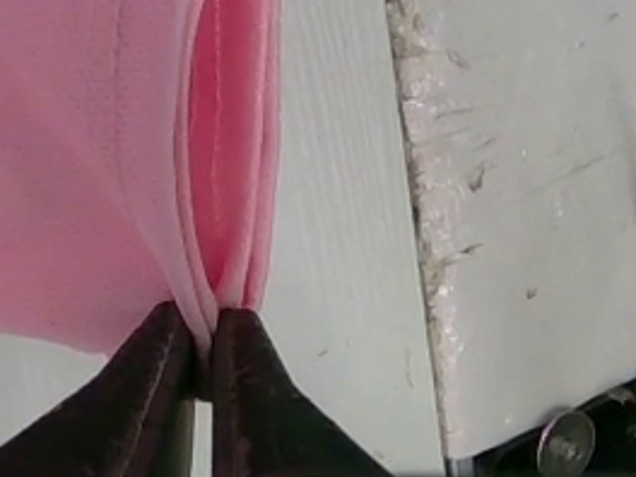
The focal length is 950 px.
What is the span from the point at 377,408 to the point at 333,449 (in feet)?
0.79

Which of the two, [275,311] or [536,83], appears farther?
[536,83]

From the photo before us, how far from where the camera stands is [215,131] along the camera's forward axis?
0.14 metres

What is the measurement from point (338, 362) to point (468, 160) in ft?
0.27

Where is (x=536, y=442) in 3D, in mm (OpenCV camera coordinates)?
(85, 80, 381)

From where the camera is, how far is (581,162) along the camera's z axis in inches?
13.91

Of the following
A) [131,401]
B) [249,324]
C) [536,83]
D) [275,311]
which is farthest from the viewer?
[536,83]

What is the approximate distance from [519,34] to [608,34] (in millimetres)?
42

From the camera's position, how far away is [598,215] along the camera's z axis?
363mm

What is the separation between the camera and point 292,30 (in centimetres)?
28.1

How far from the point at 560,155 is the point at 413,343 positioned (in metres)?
0.09

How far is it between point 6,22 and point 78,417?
0.434 ft

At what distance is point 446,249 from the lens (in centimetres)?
32.9

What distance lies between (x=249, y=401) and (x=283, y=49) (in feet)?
0.64

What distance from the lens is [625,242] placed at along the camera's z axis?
0.37 meters

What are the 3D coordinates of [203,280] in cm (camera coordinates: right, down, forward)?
(-1.7, 0.6, 14.0)

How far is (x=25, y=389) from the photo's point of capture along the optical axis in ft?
0.85

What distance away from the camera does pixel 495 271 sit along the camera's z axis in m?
0.34

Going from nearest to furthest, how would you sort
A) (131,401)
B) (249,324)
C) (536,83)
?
(131,401), (249,324), (536,83)

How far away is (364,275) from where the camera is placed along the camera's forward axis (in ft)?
1.03

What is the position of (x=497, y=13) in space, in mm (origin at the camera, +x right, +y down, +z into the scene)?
(59, -75, 319)

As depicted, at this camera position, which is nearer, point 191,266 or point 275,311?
point 191,266
